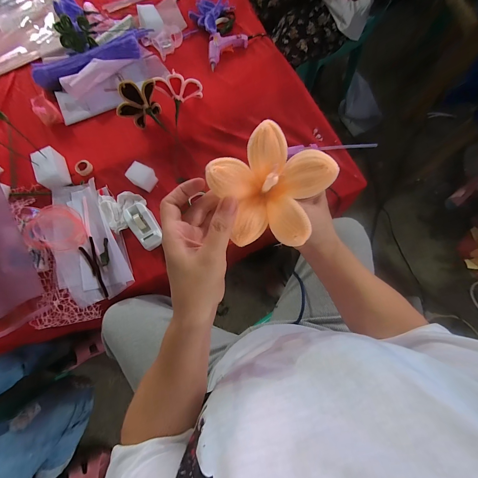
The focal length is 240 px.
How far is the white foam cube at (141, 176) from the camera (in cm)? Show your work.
Opposite edges: (127, 168), (156, 184)
True size ≈ 8.0 cm
Size in pixels = √((156 − 127)² + (184 − 168)²) = 33 px
Depth = focal length × true size / size in pixels = 240 × 8.0 / 33 = 58.2 cm
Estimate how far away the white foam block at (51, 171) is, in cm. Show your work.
Opposite edges: (44, 147), (56, 188)
True size ≈ 10.3 cm
Size in pixels = √((56 − 44)² + (188 − 147)²) = 43 px
Depth = focal length × true size / size in pixels = 240 × 10.3 / 43 = 57.5 cm
